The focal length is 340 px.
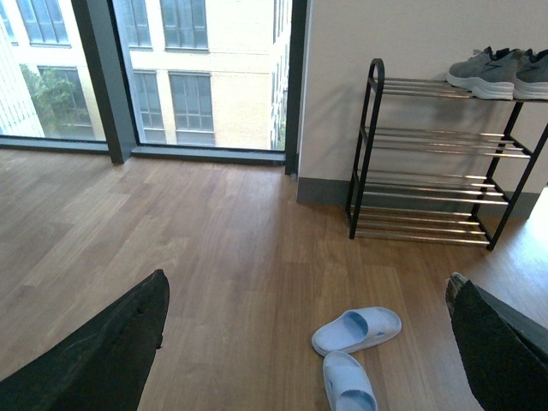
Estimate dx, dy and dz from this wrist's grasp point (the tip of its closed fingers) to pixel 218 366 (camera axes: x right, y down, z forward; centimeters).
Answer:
(-12.2, 30.0, 59.6)

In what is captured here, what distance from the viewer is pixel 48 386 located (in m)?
0.058

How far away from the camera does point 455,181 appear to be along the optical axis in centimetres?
116.5

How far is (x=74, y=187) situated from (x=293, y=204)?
0.859m

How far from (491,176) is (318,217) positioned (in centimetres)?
59.2

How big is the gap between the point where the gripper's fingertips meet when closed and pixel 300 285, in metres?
0.808

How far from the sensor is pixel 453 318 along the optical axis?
0.318 feet

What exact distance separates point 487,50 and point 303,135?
2.004ft

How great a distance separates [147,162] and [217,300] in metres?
0.944

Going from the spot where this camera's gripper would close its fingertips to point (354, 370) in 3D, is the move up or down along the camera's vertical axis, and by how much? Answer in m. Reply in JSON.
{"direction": "down", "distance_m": 0.284}

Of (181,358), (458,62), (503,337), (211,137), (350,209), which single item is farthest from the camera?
(211,137)

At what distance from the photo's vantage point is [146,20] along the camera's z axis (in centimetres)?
149.1

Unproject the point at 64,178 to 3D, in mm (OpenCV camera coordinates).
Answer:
(-866, -131, 1404)

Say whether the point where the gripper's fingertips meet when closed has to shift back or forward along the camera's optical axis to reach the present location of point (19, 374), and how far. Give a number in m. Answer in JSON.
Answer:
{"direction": "back", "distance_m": 0.042}

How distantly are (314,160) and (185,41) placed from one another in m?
0.864

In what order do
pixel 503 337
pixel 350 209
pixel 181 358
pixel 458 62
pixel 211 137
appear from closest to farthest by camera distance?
pixel 503 337 < pixel 181 358 < pixel 458 62 < pixel 350 209 < pixel 211 137

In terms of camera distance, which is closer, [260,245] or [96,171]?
[260,245]

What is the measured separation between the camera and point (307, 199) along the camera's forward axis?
4.088ft

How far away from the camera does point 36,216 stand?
3.798ft

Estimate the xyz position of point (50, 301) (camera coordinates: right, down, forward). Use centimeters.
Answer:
(-55.1, 22.7, 83.7)

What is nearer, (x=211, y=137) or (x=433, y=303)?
(x=433, y=303)

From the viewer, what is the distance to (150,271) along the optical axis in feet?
3.065

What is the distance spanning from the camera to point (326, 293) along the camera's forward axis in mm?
866

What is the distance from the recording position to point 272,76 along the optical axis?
1.542 m

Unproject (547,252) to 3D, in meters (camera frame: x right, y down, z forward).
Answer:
(0.830, 0.127, 1.026)

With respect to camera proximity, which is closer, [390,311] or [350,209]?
[390,311]

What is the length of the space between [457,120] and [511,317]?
116.3 cm
